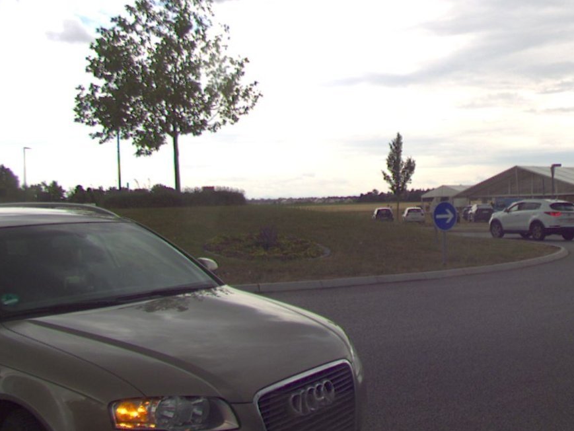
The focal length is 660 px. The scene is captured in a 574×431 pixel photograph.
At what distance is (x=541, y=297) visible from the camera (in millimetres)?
9182

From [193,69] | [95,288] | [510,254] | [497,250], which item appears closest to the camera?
[95,288]

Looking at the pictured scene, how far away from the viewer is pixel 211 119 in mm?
22976

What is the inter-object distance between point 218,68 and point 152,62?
2.01 metres

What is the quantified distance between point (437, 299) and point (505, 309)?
48.3 inches

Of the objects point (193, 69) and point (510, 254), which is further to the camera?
point (193, 69)

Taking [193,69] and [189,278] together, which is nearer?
[189,278]

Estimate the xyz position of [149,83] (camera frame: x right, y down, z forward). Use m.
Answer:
(-4.26, -4.08, 21.90)

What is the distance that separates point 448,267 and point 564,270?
2.36 metres

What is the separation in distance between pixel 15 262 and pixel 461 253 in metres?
11.5

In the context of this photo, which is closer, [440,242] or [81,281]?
[81,281]

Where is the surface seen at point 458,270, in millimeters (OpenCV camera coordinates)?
(3163, 990, 11888)

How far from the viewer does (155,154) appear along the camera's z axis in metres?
20.1

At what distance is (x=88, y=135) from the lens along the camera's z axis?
70.6 ft

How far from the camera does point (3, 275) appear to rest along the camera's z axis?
5.47 m

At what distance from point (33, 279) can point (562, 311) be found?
19.5ft

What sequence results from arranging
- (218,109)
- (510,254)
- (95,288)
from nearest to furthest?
(95,288) → (510,254) → (218,109)

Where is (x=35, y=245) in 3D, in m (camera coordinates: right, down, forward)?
(-1.65, 0.19, 4.78)

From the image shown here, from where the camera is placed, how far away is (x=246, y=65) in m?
21.5

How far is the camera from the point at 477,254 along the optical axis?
15.2 metres

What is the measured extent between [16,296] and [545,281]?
8.47 metres

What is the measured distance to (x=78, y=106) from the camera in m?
20.7

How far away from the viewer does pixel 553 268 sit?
13.1 m
